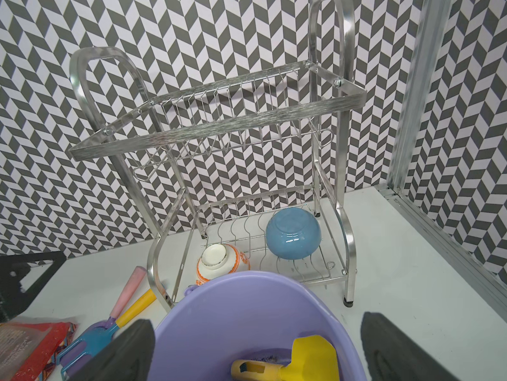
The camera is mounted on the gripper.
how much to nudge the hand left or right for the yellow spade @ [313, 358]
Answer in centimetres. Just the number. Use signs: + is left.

-7.3

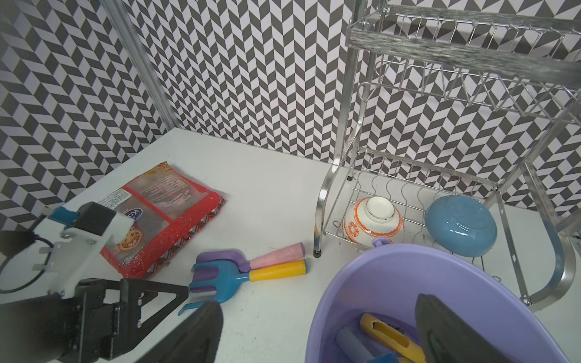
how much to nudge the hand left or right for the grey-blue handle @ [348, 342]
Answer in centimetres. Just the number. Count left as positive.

-5.8

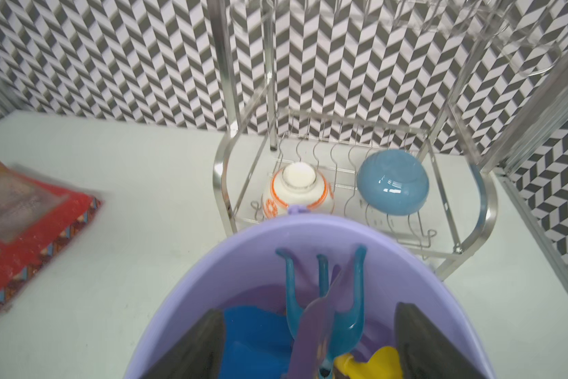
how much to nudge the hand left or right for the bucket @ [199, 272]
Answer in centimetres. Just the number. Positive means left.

6.3

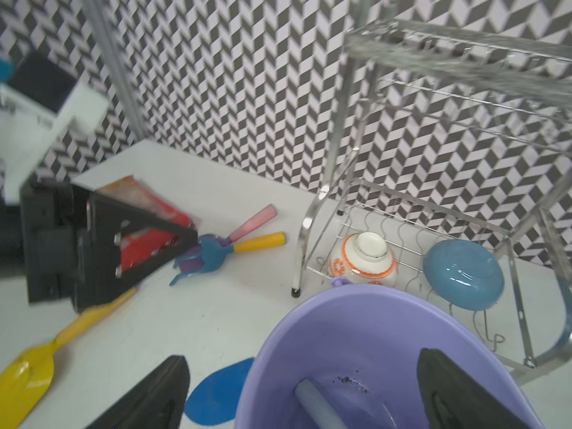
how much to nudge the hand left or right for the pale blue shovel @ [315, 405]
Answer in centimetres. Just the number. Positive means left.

-2.8

